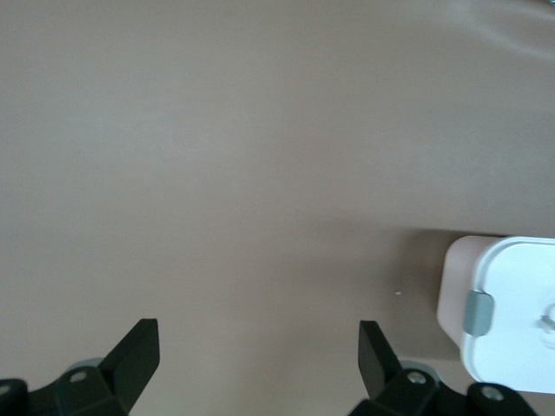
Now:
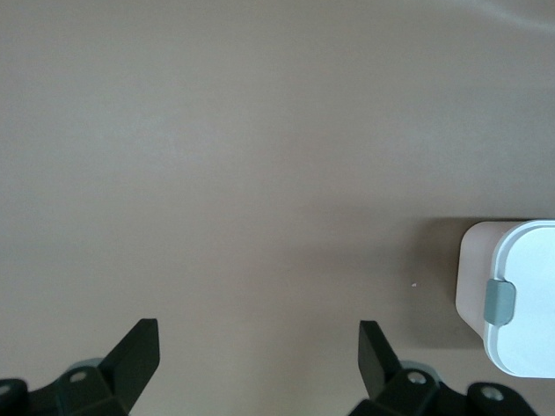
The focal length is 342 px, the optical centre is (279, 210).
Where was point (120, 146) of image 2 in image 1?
[119, 137]
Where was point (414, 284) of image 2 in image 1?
[398, 292]
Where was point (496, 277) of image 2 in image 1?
[476, 289]
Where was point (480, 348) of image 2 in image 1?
[457, 358]
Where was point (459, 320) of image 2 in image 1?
[439, 329]
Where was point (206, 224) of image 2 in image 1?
[198, 220]
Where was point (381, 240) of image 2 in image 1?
[368, 247]
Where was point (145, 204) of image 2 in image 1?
[139, 196]
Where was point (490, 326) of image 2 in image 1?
[468, 336]
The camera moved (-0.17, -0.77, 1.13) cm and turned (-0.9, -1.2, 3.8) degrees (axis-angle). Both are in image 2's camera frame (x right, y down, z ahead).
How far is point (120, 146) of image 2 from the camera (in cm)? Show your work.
In image 1: (119, 137)
Lens distortion: small
Corrected for the turn = (119, 137) rotated by (0.9, 1.2, -3.8) degrees = (123, 143)
Shift in x = 123 - 120 = 3 px, too small to triangulate
Estimated depth ≈ 59.5 cm
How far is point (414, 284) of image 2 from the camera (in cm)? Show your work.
In image 1: (398, 292)
Lens distortion: small
Corrected for the turn = (398, 292) rotated by (0.9, 1.2, -3.8) degrees = (411, 279)
Shift in y = 279 - 284 = -5 px, too small to triangulate
Estimated depth ≈ 64.2 cm
